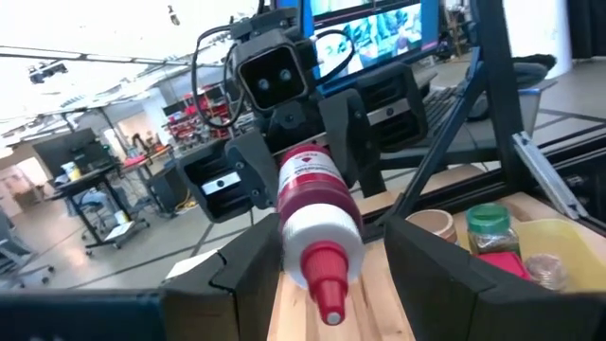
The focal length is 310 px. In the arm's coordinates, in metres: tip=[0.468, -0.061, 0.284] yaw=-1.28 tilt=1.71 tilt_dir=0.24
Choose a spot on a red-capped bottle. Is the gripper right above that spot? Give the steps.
Red-capped bottle: at (320, 217)
Going straight down, the gripper lands at: (334, 226)
Offset right in the image ≈ -0.002 m
Offset up in the image ≈ -0.007 m (measured parallel to the ground, though from here the point appears above the landing spot)
Image right, in the arm's axes = (cos(yaw), sin(yaw)) = (cos(-1.28), sin(-1.28)) = (0.287, -0.958)
Image up, in the arm's axes = (-sin(yaw), cos(yaw)) = (0.958, 0.287)
Move = offset right × image right + offset up × image up = -0.002 × (0.287, -0.958) + (-0.007) × (0.958, 0.287) = (-0.007, 0.000) m
Target = tip + move = (0.468, -0.061) + (-0.007, 0.000) = (0.461, -0.061) m
Distance to move = √((-0.007)² + 0.000²) = 0.007 m
Lined up (within 0.02 m)? 0.007 < 0.02, so yes
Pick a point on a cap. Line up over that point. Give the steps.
Cap: at (325, 264)
Going straight down, the gripper lands at: (334, 226)
Offset right in the image ≈ -0.005 m
Offset up in the image ≈ -0.018 m
Image right, in the arm's axes = (cos(yaw), sin(yaw)) = (cos(-1.28), sin(-1.28)) = (0.287, -0.958)
Image up, in the arm's axes = (-sin(yaw), cos(yaw)) = (0.958, 0.287)
Move = offset right × image right + offset up × image up = -0.005 × (0.287, -0.958) + (-0.018) × (0.958, 0.287) = (-0.019, 0.000) m
Target = tip + move = (0.468, -0.061) + (-0.019, 0.000) = (0.449, -0.061) m
Distance to move = √((-0.019)² + 0.000²) = 0.019 m
Lined up before the move (within 0.02 m)? 0.019 < 0.02, so yes
